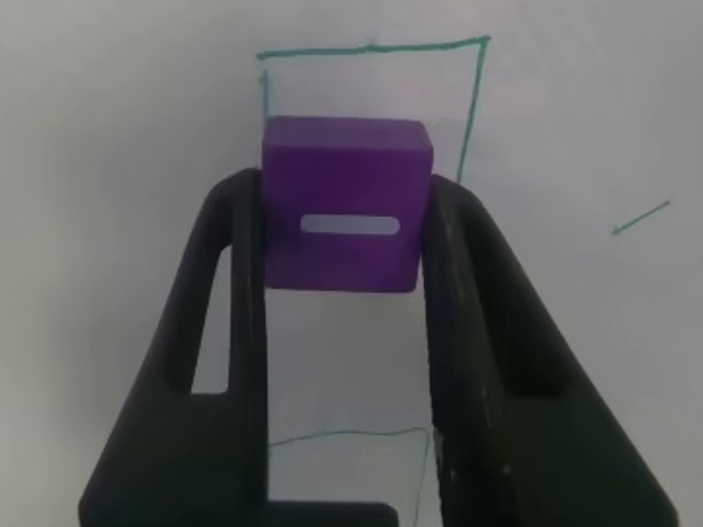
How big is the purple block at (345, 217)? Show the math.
True size ≈ 3.1 cm
Edge pixels: (343, 289), (348, 119)
Size in pixels = sqrt((348 - 343)^2 + (289 - 119)^2) = 170 px
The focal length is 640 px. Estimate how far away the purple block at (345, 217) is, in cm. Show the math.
Distance = focal length * true size / size in pixels = 640 * 3.1 / 170 = 11.7 cm
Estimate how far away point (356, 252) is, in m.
0.115
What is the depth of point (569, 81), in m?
0.133
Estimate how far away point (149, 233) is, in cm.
15.1
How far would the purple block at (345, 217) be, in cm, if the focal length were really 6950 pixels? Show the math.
Distance = focal length * true size / size in pixels = 6950 * 3.1 / 170 = 126.7 cm
